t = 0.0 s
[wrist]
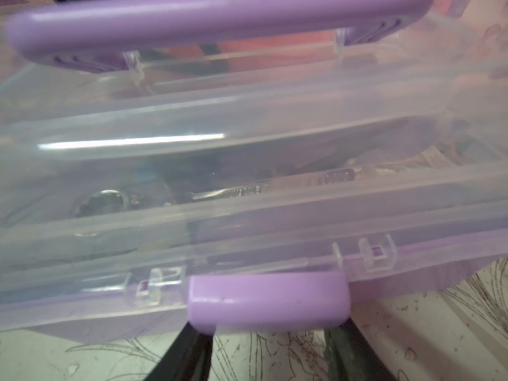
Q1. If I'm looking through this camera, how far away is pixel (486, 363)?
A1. 10.6 centimetres.

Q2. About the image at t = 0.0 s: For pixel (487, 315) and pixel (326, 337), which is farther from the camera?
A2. Pixel (487, 315).

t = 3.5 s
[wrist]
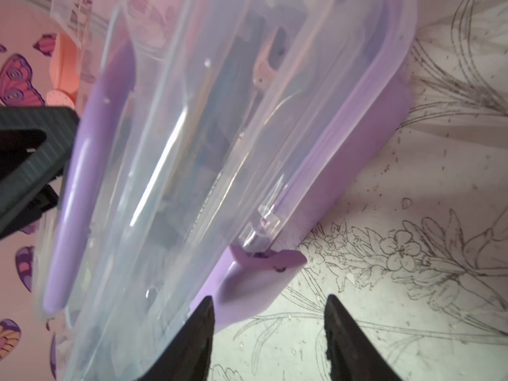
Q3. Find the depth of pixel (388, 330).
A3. 12.5 centimetres.

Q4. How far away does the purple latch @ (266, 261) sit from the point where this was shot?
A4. 10.2 centimetres.

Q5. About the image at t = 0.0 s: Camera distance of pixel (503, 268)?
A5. 13.2 centimetres.

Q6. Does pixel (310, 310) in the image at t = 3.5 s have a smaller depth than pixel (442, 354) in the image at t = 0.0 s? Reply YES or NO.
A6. NO.

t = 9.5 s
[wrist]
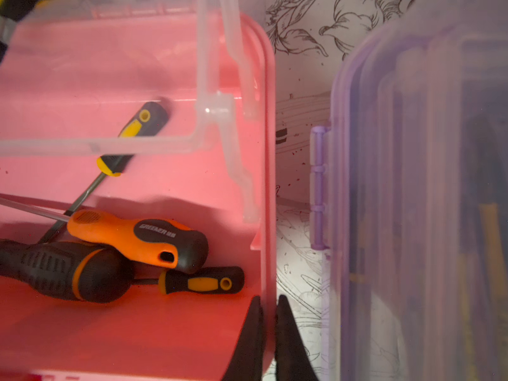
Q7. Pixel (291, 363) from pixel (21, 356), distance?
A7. 14.8 centimetres.

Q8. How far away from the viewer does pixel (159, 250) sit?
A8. 14.6 centimetres.

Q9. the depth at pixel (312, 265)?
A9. 15.8 centimetres.

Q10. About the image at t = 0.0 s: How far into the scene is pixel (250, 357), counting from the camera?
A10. 12.3 centimetres.

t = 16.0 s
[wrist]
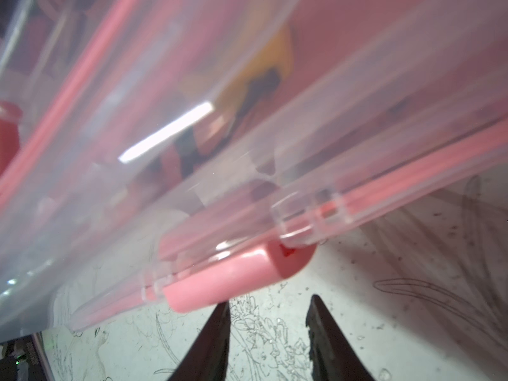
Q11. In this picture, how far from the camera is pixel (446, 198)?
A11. 10.3 centimetres.

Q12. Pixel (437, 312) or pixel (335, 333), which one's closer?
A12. Pixel (335, 333).

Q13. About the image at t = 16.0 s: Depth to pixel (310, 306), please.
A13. 8.8 centimetres.

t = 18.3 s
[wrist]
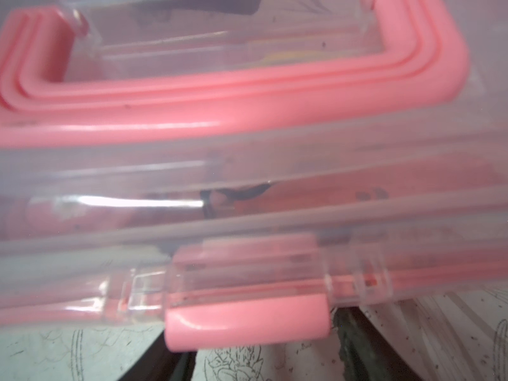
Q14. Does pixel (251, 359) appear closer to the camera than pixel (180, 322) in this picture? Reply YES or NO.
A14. NO.

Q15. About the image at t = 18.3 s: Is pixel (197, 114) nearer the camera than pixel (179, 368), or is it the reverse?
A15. Pixel (197, 114).

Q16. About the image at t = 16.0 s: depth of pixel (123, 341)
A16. 24.1 centimetres.

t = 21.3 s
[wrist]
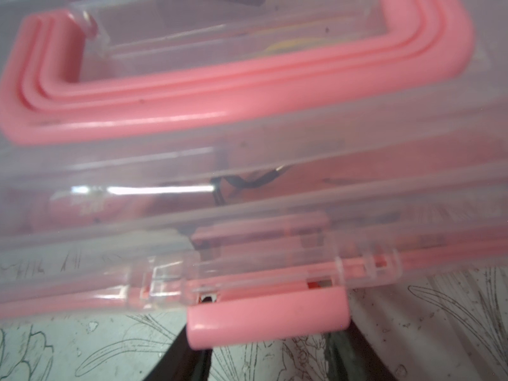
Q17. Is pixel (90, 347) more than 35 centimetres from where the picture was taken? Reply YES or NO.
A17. NO.

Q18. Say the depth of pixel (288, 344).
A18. 12.9 centimetres.

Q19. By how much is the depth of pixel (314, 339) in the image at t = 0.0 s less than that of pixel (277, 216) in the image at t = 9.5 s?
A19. 3.8 centimetres.

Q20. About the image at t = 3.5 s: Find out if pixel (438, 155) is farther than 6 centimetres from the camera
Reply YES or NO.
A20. YES.

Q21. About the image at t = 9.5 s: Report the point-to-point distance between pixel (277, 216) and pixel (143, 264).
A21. 10.7 centimetres.

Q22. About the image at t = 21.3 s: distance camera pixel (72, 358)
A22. 14.5 centimetres.

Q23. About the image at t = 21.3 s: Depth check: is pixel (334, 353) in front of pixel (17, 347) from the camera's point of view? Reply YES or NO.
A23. YES.

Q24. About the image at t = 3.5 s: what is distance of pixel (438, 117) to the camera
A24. 11.2 centimetres.

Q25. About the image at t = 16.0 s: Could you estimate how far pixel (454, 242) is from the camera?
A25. 10.0 centimetres.

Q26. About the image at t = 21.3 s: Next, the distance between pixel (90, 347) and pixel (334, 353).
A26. 15.4 centimetres.

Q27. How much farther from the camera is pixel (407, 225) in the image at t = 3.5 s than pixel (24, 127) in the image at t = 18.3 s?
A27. 5.9 centimetres.

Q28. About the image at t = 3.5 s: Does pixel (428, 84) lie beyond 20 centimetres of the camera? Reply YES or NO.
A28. NO.

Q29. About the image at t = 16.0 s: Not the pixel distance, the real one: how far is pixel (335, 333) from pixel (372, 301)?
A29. 6.2 centimetres.

